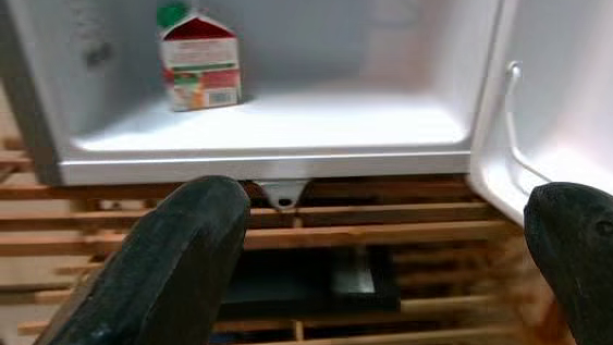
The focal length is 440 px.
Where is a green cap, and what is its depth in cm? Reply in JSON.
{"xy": [172, 11], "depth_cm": 40.4}
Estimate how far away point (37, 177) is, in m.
0.361
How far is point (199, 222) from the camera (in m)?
0.073
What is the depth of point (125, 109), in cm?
42.2
